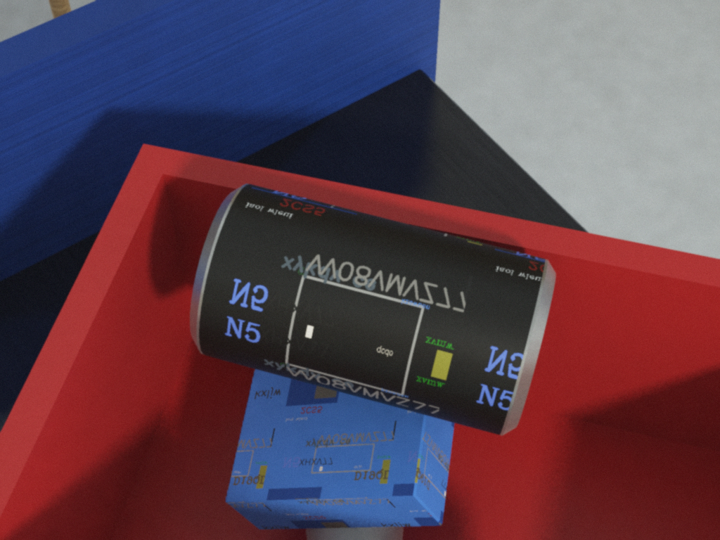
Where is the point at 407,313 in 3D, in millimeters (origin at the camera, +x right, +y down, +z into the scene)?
(16, 15, 416)

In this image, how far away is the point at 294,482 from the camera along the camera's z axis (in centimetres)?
46.9

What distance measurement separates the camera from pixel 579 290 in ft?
1.57

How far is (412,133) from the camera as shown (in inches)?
26.15

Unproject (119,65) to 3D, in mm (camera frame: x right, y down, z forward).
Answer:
(-109, -93, 555)

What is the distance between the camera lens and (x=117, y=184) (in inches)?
23.98

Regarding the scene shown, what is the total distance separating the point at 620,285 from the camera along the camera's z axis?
47.0 cm

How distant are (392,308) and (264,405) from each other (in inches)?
4.06

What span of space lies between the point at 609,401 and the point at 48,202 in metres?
0.28

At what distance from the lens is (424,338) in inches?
16.37

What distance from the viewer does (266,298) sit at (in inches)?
16.61

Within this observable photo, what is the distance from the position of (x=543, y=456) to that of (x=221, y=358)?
0.17 metres

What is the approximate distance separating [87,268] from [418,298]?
13.1 cm

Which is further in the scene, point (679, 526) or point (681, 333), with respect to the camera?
point (679, 526)

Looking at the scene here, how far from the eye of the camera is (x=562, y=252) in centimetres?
46.6

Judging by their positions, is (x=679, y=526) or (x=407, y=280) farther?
(x=679, y=526)

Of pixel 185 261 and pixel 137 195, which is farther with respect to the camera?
pixel 185 261
